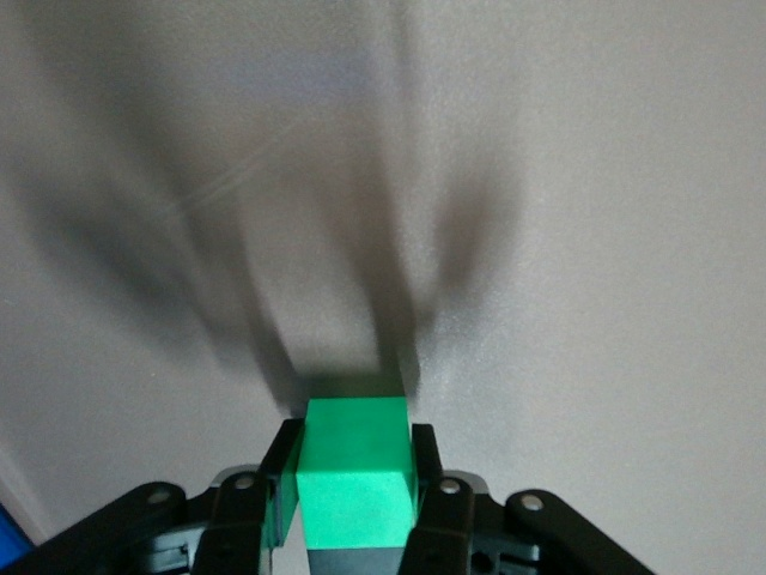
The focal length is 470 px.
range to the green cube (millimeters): 134
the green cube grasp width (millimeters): 33
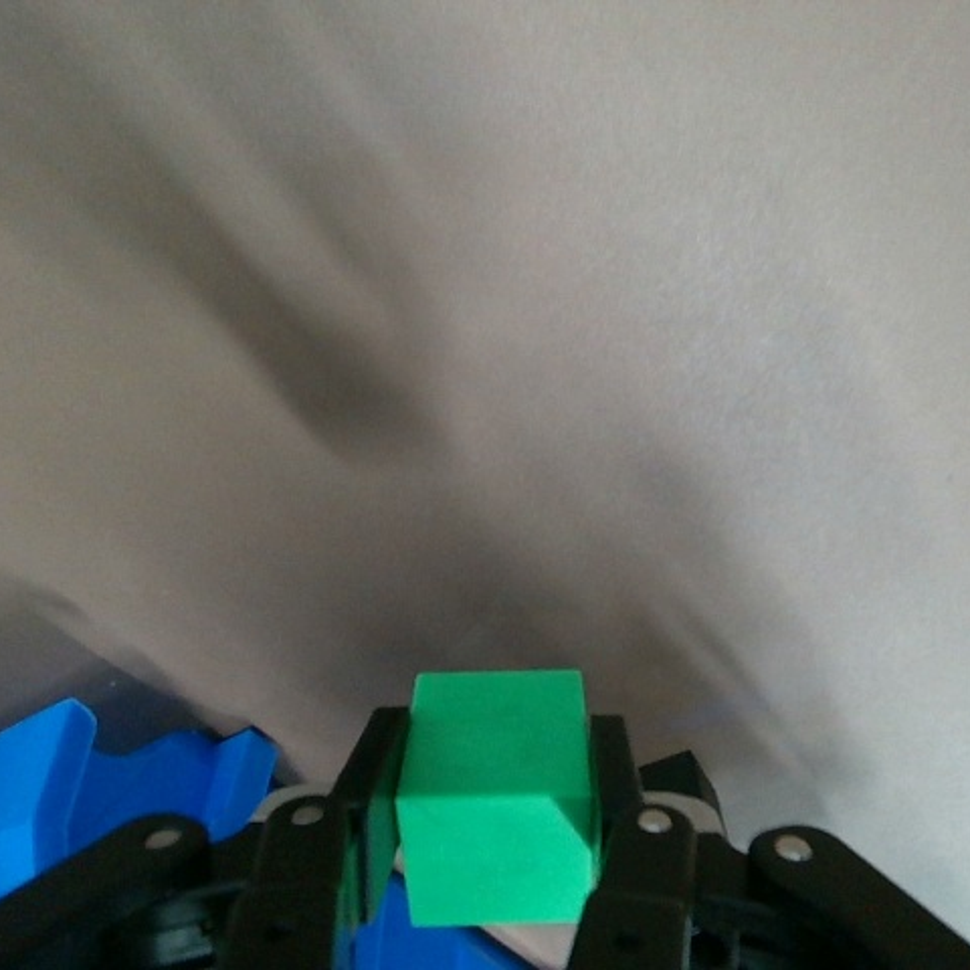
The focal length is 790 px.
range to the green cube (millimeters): 131
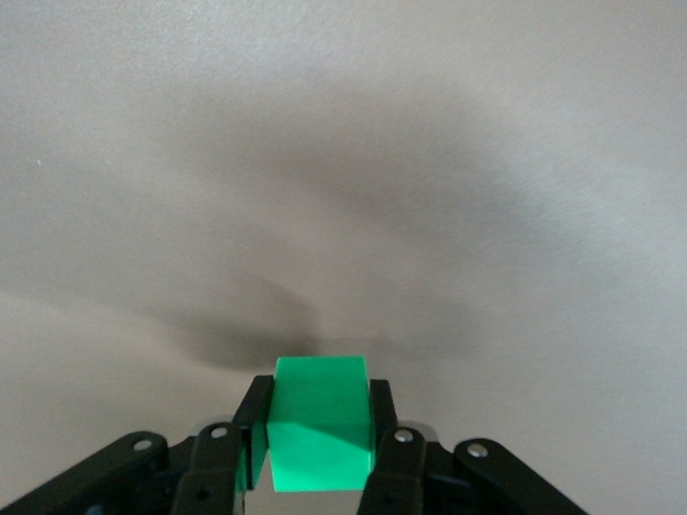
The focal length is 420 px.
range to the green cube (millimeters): 134
